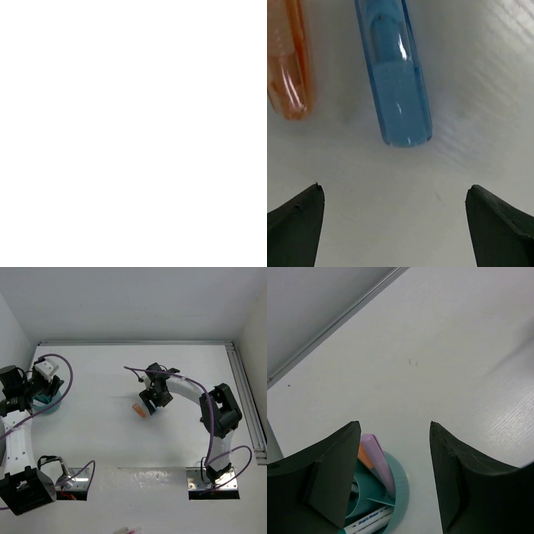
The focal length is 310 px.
So how far is the orange highlighter at pixel (273, 40) from the point at (339, 194)?
[1] 0.106 metres [2] 0.178 metres [3] 0.502 metres [4] 0.299 metres
[1]
Distance from the point at (348, 232) to the point at (315, 96)?
[1] 0.026 metres [2] 0.111 metres [3] 0.012 metres [4] 0.053 metres
[2]
How far is the blue highlighter at pixel (395, 71) from me, looking through this camera?
[1] 0.210 metres [2] 0.141 metres
[2]
Looking at this photo, what's the depth of the point at (315, 96)?
[1] 0.164 metres [2] 0.332 metres
[1]
From where this photo was taken, how far away is the orange highlighter at pixel (273, 40)?
[1] 0.515 metres [2] 0.998 metres [3] 0.266 metres [4] 0.137 metres
[4]
I'd like to know the distance between the blue highlighter at pixel (395, 71) and the point at (367, 222).
[1] 0.121 metres [2] 0.226 metres
[1]
Which is more close to camera, the point at (367, 222) or the point at (524, 34)?
[1] the point at (367, 222) [2] the point at (524, 34)
[2]
